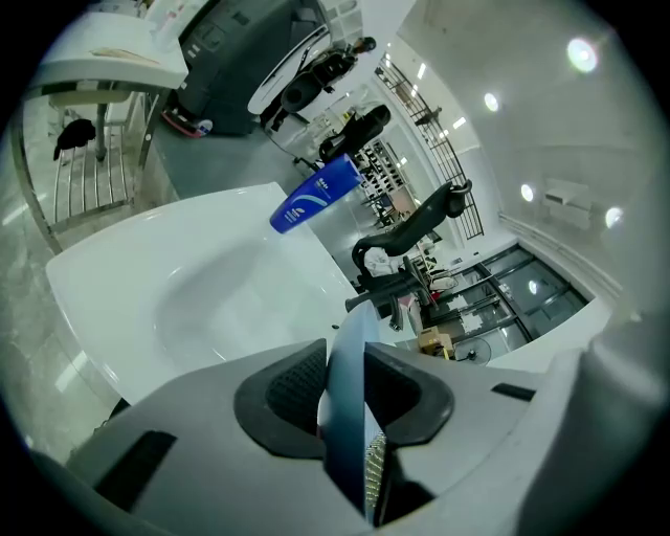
In this image, the depth of the spot at pixel (454, 162) is roughly 3.86 m.
In this image, the depth of the spot at pixel (423, 311) is roughly 4.27 m.
In this image, the depth of the spot at pixel (321, 128) is roughly 2.74 m.
In this image, the depth of the spot at pixel (294, 262) is roughly 0.30 m.
In this image, the depth of the spot at pixel (455, 166) is roughly 3.91 m.
In this image, the depth of the spot at pixel (275, 226) is roughly 0.28 m.
